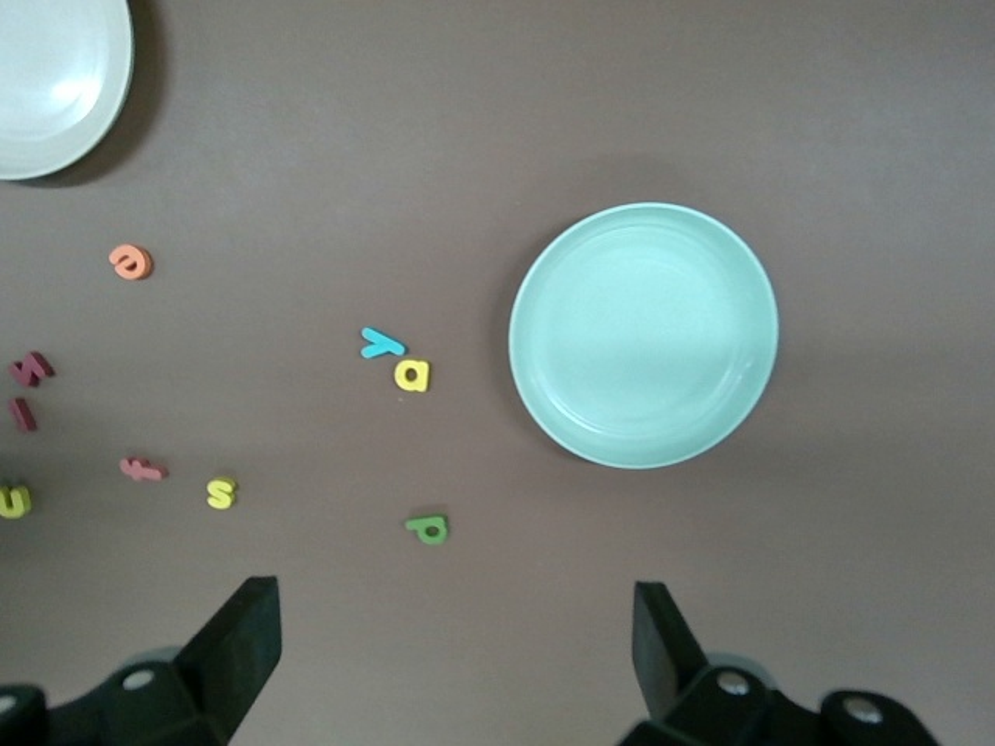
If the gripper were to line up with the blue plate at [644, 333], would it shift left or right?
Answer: right
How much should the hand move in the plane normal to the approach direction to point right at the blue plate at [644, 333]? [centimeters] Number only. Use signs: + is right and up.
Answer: [12.4, 5.7]
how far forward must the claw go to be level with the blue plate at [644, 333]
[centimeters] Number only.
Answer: 30.7
